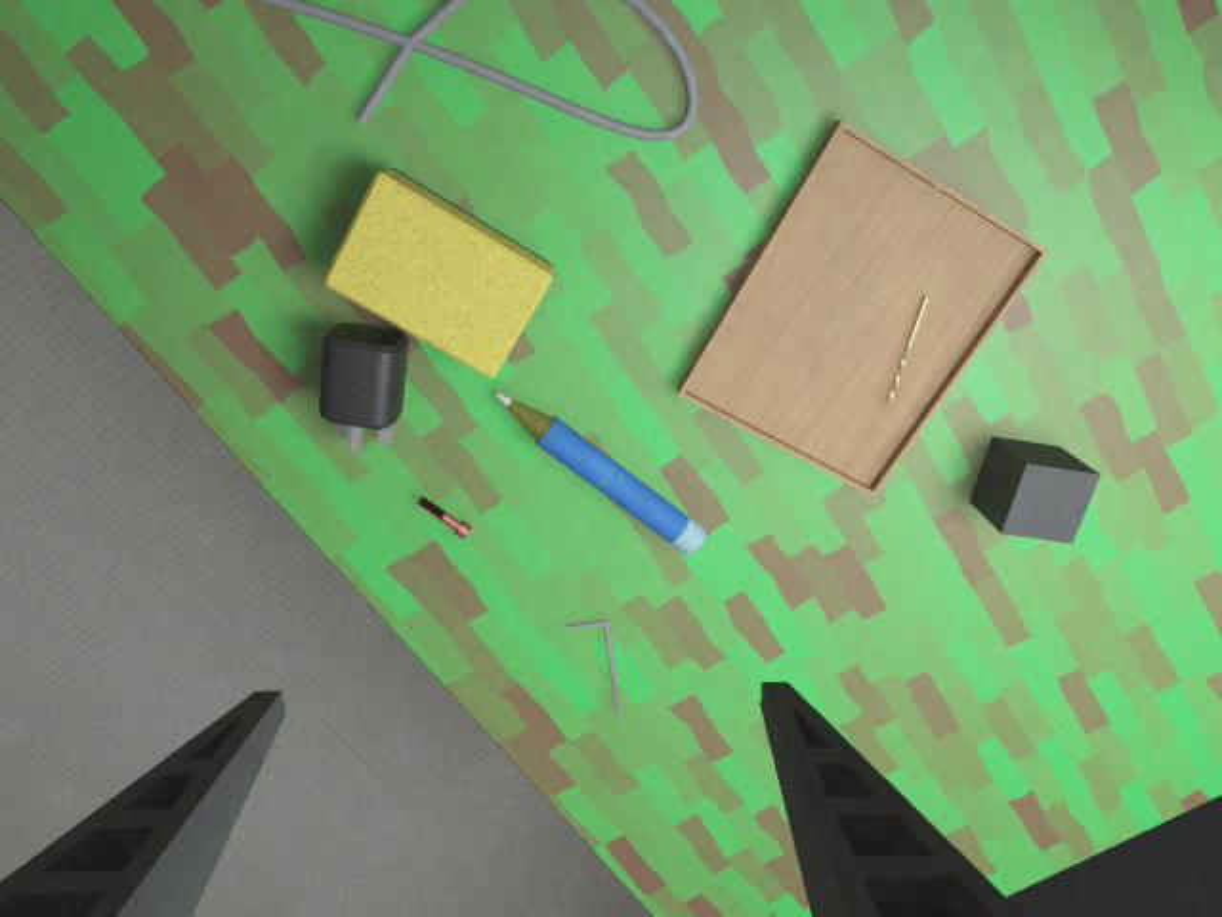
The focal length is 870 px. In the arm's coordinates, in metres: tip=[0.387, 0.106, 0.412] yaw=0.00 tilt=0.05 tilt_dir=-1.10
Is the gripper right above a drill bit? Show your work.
Drill bit: pixel (907, 346)
Spot straight below the gripper: (560, 286)
Gap right in the picture ≈ 0.180 m
Gap up in the picture ≈ -0.032 m
Picture right, in the arm's axes = (cos(yaw), sin(yaw)) = (cos(0.00), sin(0.00)) = (1.000, 0.000)
Picture up, in the arm's axes = (-sin(yaw), cos(yaw)) = (0.000, 1.000)
Move = gap right × picture right + gap up × picture up = 0.180 × (1.000, 0.000) + (-0.032) × (0.000, 1.000) = (0.180, -0.032) m
Target = tip + move = (0.387, 0.106) + (0.180, -0.032) = (0.567, 0.074) m
Distance to move = √(0.180² + (-0.032)²) = 0.183 m
Lined up (within 0.02 m)? 0.183 ≥ 0.02, so no
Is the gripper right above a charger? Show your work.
Charger: pixel (363, 381)
Spot straight below the gripper: (560, 286)
Gap right in the picture ≈ -0.094 m
Gap up in the picture ≈ -0.036 m
Picture right, in the arm's axes = (cos(yaw), sin(yaw)) = (cos(0.00), sin(0.00)) = (1.000, 0.000)
Picture up, in the arm's axes = (-sin(yaw), cos(yaw)) = (0.000, 1.000)
Move = gap right × picture right + gap up × picture up = -0.094 × (1.000, 0.000) + (-0.036) × (0.000, 1.000) = (-0.094, -0.036) m
Target = tip + move = (0.387, 0.106) + (-0.094, -0.036) = (0.293, 0.070) m
Distance to move = √((-0.094)² + (-0.036)²) = 0.101 m
Lined up (within 0.02 m)? 0.101 ≥ 0.02, so no
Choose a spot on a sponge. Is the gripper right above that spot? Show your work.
Sponge: pixel (438, 272)
Spot straight below the gripper: (560, 286)
Gap right in the picture ≈ -0.056 m
Gap up in the picture ≈ 0.014 m
Picture right, in the arm's axes = (cos(yaw), sin(yaw)) = (cos(0.00), sin(0.00)) = (1.000, 0.000)
Picture up, in the arm's axes = (-sin(yaw), cos(yaw)) = (0.000, 1.000)
Move = gap right × picture right + gap up × picture up = -0.056 × (1.000, 0.000) + 0.014 × (0.000, 1.000) = (-0.056, 0.014) m
Target = tip + move = (0.387, 0.106) + (-0.056, 0.014) = (0.331, 0.120) m
Distance to move = √((-0.056)² + 0.014²) = 0.058 m
Lined up (within 0.02 m)? 0.058 ≥ 0.02, so no
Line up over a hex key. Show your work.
Hex key: pixel (610, 656)
Spot straight below the gripper: (560, 286)
Gap right in the picture ≈ 0.023 m
Gap up in the picture ≈ -0.220 m
Picture right, in the arm's axes = (cos(yaw), sin(yaw)) = (cos(0.00), sin(0.00)) = (1.000, 0.000)
Picture up, in the arm's axes = (-sin(yaw), cos(yaw)) = (0.000, 1.000)
Move = gap right × picture right + gap up × picture up = 0.023 × (1.000, 0.000) + (-0.220) × (0.000, 1.000) = (0.023, -0.220) m
Target = tip + move = (0.387, 0.106) + (0.023, -0.220) = (0.410, -0.114) m
Distance to move = √(0.023² + (-0.220)²) = 0.221 m
Lined up to begin with (within 0.02 m)? 0.221 ≥ 0.02, so no
